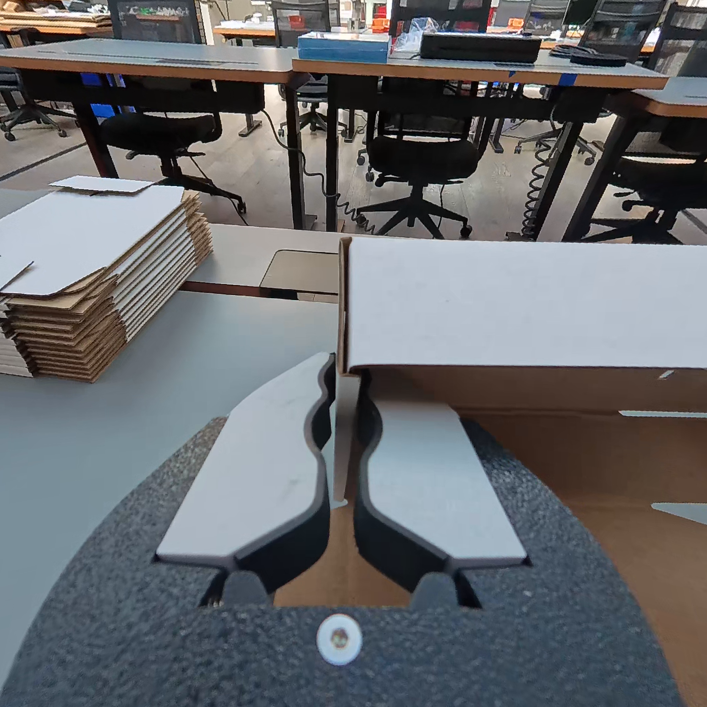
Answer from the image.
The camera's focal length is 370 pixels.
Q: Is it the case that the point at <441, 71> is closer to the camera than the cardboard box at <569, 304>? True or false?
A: false
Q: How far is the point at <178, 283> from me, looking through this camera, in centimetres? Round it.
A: It's roughly 41 centimetres from the lens.
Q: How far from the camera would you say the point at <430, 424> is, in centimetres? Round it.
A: Around 9 centimetres.
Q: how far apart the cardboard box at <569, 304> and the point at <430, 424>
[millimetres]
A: 47 millimetres or so.
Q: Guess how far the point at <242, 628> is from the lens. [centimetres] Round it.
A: That's 5 centimetres.
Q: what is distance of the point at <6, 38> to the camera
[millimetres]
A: Approximately 3119 millimetres.
